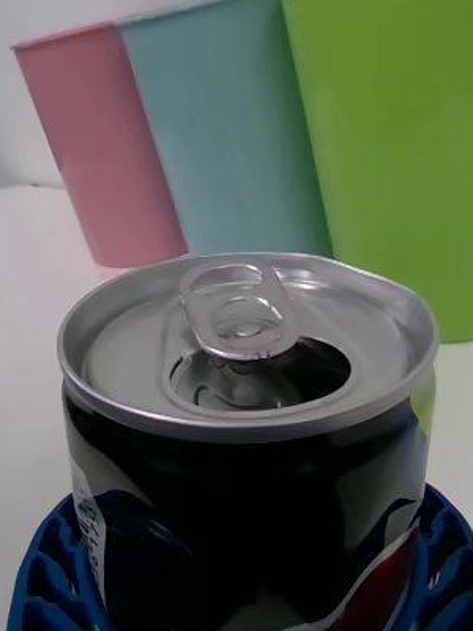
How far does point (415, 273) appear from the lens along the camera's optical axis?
368mm

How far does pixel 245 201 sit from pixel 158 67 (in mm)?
113

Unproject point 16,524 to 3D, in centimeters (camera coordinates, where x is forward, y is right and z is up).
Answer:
(33.7, -11.7, -11.1)

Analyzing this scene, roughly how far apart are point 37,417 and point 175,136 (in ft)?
0.725

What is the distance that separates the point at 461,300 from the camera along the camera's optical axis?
1.205 feet

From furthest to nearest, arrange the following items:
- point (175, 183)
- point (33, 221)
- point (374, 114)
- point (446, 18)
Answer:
point (33, 221)
point (175, 183)
point (374, 114)
point (446, 18)

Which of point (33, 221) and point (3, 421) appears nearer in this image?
point (3, 421)

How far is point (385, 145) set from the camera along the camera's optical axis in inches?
13.12

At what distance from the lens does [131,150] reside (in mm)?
551

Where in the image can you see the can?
[248, 464]

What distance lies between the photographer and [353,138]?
1.126 ft

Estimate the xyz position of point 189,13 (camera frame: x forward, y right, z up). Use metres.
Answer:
(0.393, -0.030, 0.197)

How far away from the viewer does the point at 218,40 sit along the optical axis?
1.308 ft

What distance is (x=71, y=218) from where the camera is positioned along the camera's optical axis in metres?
0.824

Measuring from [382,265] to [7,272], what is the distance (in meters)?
0.469

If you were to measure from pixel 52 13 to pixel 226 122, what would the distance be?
0.467m

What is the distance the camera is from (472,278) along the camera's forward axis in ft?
1.179

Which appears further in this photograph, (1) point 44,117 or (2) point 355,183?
(1) point 44,117

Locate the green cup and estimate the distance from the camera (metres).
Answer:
[435,125], 0.318 metres
